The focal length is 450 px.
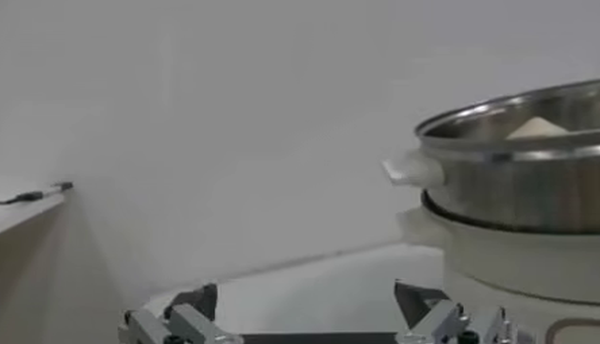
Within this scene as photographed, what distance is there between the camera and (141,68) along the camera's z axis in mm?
691

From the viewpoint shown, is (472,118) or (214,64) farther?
(214,64)

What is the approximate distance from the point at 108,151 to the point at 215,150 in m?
0.17

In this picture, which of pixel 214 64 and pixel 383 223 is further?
pixel 383 223

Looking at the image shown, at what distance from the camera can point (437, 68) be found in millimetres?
701

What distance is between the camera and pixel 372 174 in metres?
0.73

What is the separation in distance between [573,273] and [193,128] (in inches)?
21.75

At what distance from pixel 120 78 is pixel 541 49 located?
2.147 feet

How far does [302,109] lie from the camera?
0.71 metres

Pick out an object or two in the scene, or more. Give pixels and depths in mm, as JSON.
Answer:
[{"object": "white table", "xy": [314, 294], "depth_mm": 621}, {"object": "steamer", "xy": [584, 225], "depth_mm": 306}]

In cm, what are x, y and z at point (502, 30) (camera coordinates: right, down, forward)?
(30.7, -21.6, 69.2)

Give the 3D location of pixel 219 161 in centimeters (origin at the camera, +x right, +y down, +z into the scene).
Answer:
(-13.1, -1.7, 71.9)

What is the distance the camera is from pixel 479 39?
0.69 m

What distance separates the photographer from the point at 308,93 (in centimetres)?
70.4

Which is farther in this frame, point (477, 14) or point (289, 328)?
point (477, 14)

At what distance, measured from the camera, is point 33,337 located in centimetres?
76.6

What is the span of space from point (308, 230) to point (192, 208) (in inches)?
7.75

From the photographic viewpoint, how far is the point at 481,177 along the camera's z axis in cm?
35.0
